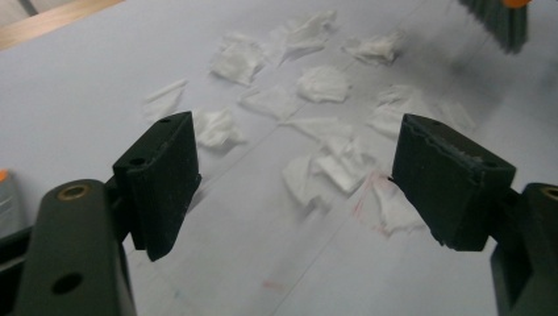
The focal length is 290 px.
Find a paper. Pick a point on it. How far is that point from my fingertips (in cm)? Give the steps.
Where the fingertips would meet: at (291, 145), depth: about 10.8 cm
Paper: at (161, 102), depth: about 26.4 cm
Forward = object depth - fingertip depth = 26.4 - 10.8 = 15.6 cm
Right of the fingertips: about -11.4 cm
Down from the fingertips: about -4.7 cm
Distance = sqrt(forward^2 + right^2 + down^2) = sqrt(15.6^2 + (-11.4)^2 + (-4.7)^2) = 19.9 cm
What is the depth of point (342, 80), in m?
0.280
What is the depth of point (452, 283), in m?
0.174
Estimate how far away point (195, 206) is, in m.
0.204
